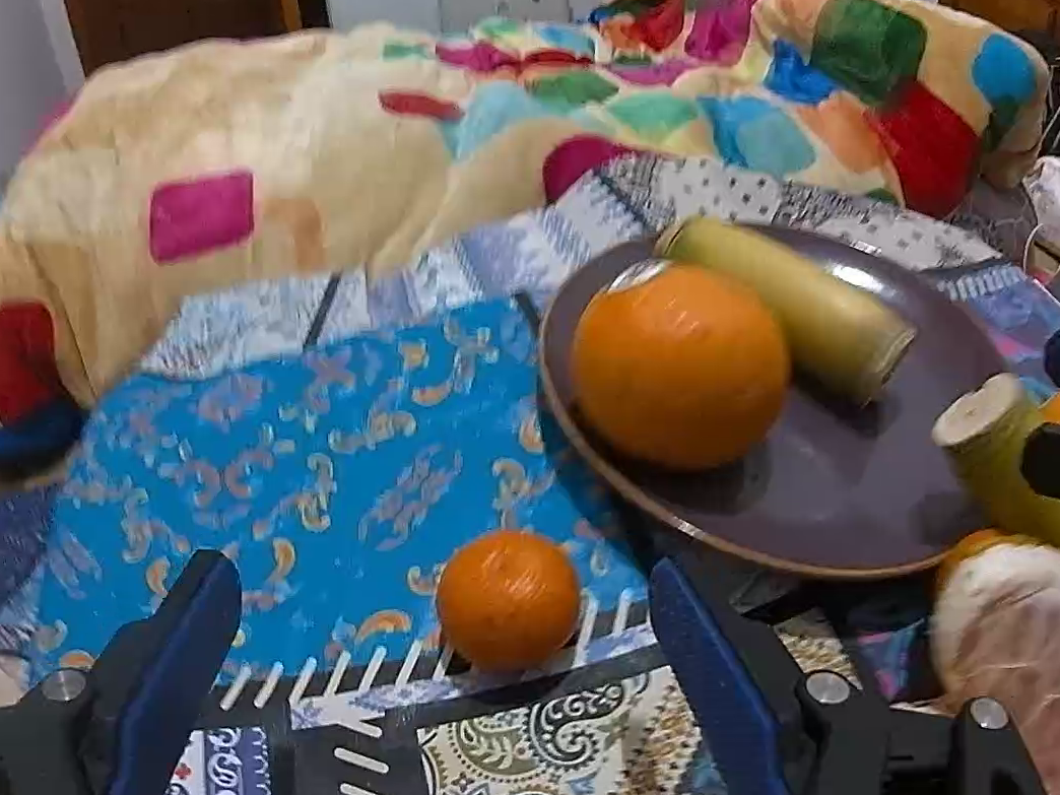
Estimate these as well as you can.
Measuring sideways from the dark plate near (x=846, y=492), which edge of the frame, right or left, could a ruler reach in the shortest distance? Right.
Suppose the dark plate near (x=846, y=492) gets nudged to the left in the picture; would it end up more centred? Yes.
